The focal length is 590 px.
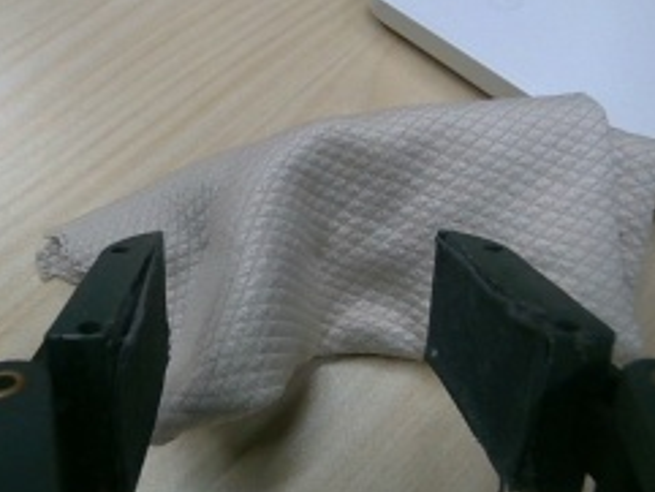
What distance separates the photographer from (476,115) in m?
0.135

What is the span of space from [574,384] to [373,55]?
0.490 feet

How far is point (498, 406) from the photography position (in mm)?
86

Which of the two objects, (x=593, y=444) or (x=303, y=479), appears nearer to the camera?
(x=593, y=444)

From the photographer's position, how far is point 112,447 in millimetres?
69

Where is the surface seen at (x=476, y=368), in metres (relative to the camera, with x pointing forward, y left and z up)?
(0.091, -0.022, -0.018)

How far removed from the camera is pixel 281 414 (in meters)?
0.135

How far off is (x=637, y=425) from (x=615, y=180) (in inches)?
3.47

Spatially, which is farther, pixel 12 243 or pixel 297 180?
pixel 12 243

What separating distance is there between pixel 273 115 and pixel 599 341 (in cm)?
13.3

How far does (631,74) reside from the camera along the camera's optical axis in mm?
174

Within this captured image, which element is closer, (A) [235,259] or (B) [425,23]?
(A) [235,259]

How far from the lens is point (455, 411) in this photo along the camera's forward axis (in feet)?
0.448

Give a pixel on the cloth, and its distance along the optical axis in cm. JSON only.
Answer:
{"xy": [384, 221], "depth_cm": 12.6}

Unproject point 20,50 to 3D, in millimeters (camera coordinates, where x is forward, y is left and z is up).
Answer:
(206, 115, 73)

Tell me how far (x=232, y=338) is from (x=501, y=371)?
5.3cm

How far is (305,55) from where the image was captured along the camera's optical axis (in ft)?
0.661

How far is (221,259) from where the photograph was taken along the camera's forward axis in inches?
5.02
